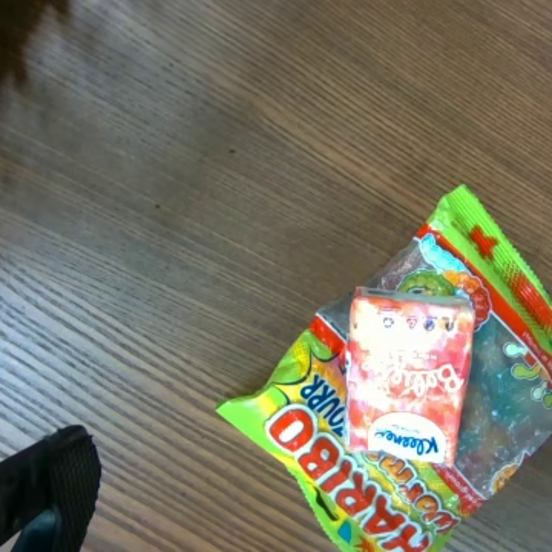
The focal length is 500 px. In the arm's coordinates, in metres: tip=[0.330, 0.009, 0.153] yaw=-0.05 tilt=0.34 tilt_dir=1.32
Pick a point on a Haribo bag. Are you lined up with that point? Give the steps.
Haribo bag: at (388, 503)
Spot straight below the gripper: (324, 301)
Offset right in the image: about 0.033 m
Offset up in the image: about -0.098 m
Image right, in the arm's axes = (cos(yaw), sin(yaw)) = (cos(-0.05), sin(-0.05)) = (0.999, -0.050)
Image up, in the arm's axes = (-sin(yaw), cos(yaw)) = (0.050, 0.999)
Move = offset right * image right + offset up * image up = 0.033 * (0.999, -0.050) + (-0.098) * (0.050, 0.999) = (0.028, -0.100) m
Target = tip + move = (0.330, 0.009) + (0.028, -0.100) = (0.358, -0.091) m
Length of the move = sqrt(0.028^2 + (-0.100)^2) = 0.104 m
Lined up (within 0.02 m)? 0.104 >= 0.02, so no
